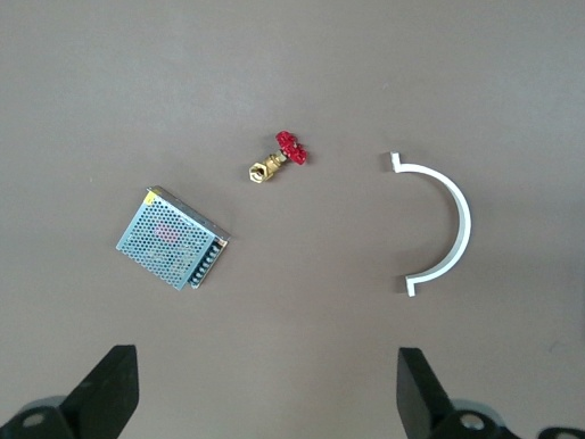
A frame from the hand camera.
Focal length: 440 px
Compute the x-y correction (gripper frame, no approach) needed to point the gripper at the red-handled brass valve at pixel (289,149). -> right 0.003 m; up 0.098 m
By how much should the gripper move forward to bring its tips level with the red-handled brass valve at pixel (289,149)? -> 0.415 m
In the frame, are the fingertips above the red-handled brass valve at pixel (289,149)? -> no
